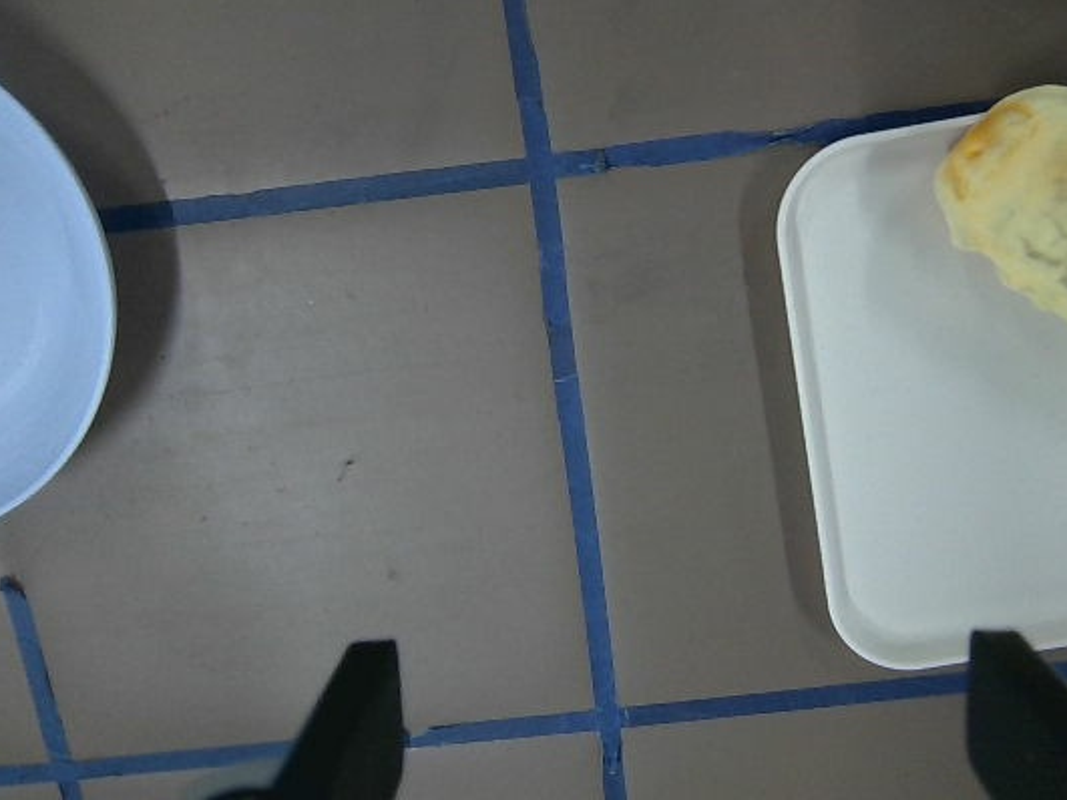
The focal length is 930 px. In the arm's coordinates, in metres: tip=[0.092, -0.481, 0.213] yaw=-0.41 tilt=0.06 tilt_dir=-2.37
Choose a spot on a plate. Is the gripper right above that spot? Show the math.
Plate: pixel (1013, 479)
Spot straight below the gripper: (652, 383)
Error right in the image ≈ 0.147 m
Error up in the image ≈ -0.043 m
Image right, in the arm's axes = (cos(yaw), sin(yaw)) = (cos(-0.41), sin(-0.41)) = (0.917, -0.399)
Image up, in the arm's axes = (-sin(yaw), cos(yaw)) = (0.399, 0.917)
Move = error right × image right + error up × image up = 0.147 × (0.917, -0.399) + (-0.043) × (0.399, 0.917) = (0.118, -0.098) m
Goal = tip + move = (0.092, -0.481) + (0.118, -0.098) = (0.210, -0.579) m
Distance to move = √(0.118² + (-0.098)²) = 0.153 m
Lined up (within 0.02 m)? 0.153 ≥ 0.02, so no
